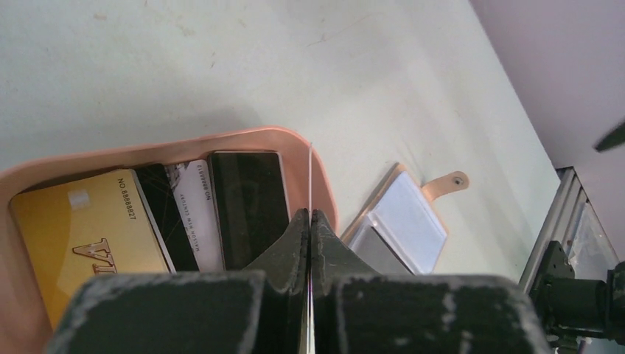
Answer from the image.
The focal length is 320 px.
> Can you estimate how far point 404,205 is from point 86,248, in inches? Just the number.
10.3
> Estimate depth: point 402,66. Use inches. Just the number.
15.2
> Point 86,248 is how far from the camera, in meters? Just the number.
0.166
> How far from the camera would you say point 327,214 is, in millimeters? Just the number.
236
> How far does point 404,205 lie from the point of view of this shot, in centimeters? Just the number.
32.0
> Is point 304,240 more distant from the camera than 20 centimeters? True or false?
false
